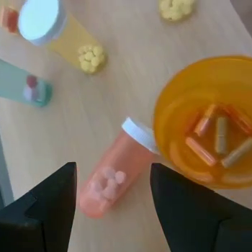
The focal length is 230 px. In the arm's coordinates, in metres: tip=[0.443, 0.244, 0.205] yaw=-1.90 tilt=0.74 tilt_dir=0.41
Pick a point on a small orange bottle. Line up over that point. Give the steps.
Small orange bottle: pixel (109, 183)
Where the gripper would land: (139, 172)
Error right in the picture ~ -0.019 m
Error up in the picture ~ -0.006 m
Picture right, in the arm's axes = (cos(yaw), sin(yaw)) = (cos(-1.90), sin(-1.90)) = (-0.323, -0.946)
Picture up, in the arm's axes = (-sin(yaw), cos(yaw)) = (0.946, -0.323)
Move = error right * picture right + error up * picture up = -0.019 * (-0.323, -0.946) + (-0.006) * (0.946, -0.323) = (0.000, 0.020) m
New position = tip + move = (0.443, 0.244) + (0.000, 0.020) = (0.443, 0.264) m
Distance to move = sqrt(0.000**2 + 0.020**2) = 0.02000 m
Lined up already (within 0.02 m)? 0.02000 >= 0.02, so no
